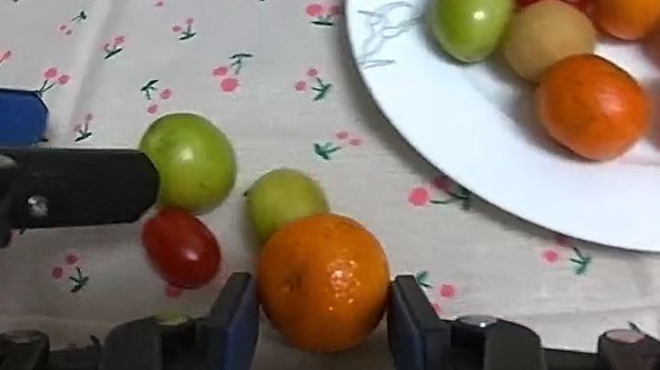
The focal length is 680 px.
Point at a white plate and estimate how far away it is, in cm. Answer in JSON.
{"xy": [467, 116], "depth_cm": 20.0}
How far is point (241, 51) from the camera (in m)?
0.25
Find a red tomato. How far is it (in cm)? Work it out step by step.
Pixel: (179, 244)
Edges: (157, 271), (204, 224)
Size in the image = √((204 − 157)² + (271 − 224)²) = 66 px
True size ≈ 2.0 cm
Depth = focal length × true size ÷ size in the image = 680 × 2.0 ÷ 66 = 20.6 cm
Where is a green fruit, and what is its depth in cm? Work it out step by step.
Pixel: (194, 157)
Edges: (173, 113), (207, 209)
Size in the image = √((207 − 173)² + (209 − 113)²) = 102 px
True size ≈ 3.1 cm
Depth = focal length × true size ÷ size in the image = 680 × 3.1 ÷ 102 = 20.7 cm
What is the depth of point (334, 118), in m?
0.22
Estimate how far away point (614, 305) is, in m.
0.16
